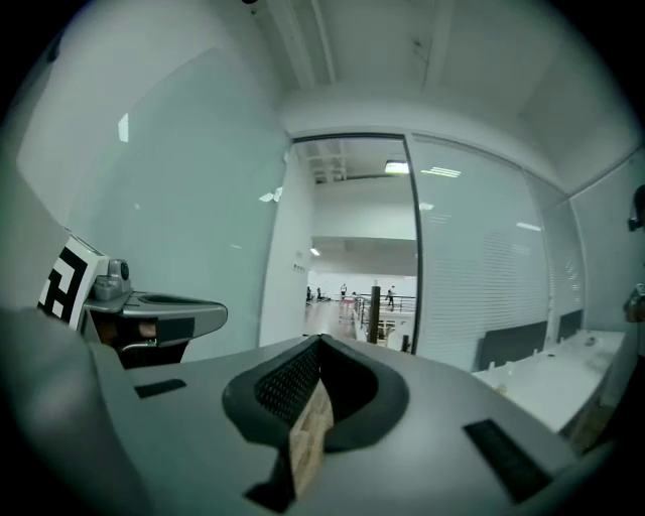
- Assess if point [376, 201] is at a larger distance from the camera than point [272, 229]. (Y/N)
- Y
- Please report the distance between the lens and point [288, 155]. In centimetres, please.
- 101.8cm
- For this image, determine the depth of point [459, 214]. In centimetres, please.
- 70.1cm
